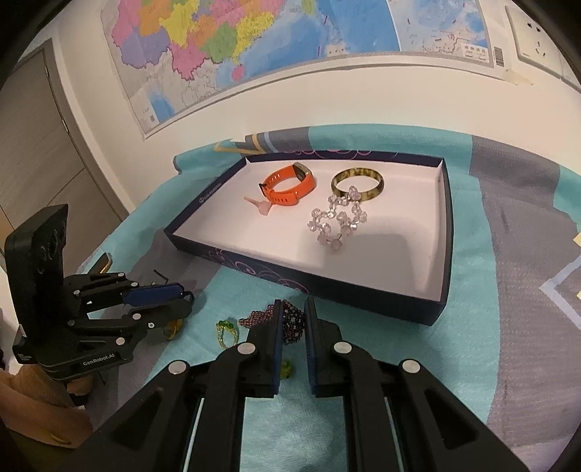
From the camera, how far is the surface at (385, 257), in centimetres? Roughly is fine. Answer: 17 centimetres
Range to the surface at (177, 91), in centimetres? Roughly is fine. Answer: 38 centimetres
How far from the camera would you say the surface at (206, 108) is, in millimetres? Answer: 395 millimetres
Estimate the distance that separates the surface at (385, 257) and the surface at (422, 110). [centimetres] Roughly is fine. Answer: 23 centimetres
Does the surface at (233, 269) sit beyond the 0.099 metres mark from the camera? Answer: yes
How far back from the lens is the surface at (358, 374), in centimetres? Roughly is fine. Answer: 6 centimetres
